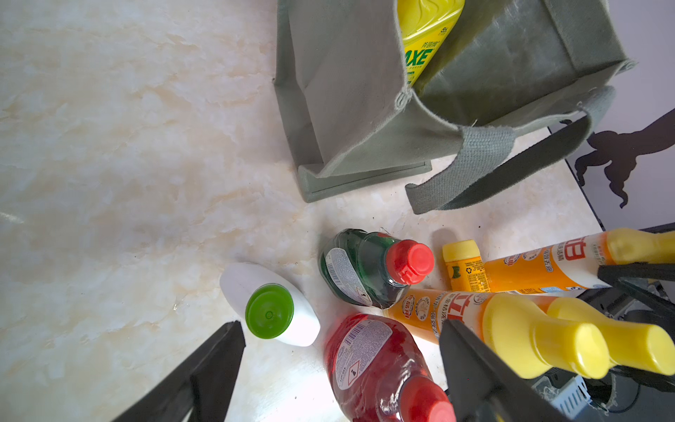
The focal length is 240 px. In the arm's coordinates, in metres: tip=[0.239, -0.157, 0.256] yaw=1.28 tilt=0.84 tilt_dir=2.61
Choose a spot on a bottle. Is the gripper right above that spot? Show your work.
Bottle: at (371, 266)
Where the gripper would land: (309, 316)
Gap right in the picture: about 0.049 m
Gap up in the picture: about 0.036 m
Picture right, in the arm's axes = (cos(yaw), sin(yaw)) = (cos(1.28), sin(1.28)) = (0.287, 0.958)
Picture up, in the arm's axes = (-sin(yaw), cos(yaw)) = (-0.958, 0.287)
Move = gap right * picture right + gap up * picture up = 0.049 * (0.287, 0.958) + 0.036 * (-0.958, 0.287) = (-0.020, 0.057) m
Target = tip + move = (0.239, -0.157) + (-0.020, 0.057) = (0.219, -0.100) m
Distance to move = sqrt((-0.020)^2 + 0.057^2) = 0.060 m
Lined up (within 0.02 m)? 0.060 >= 0.02, so no
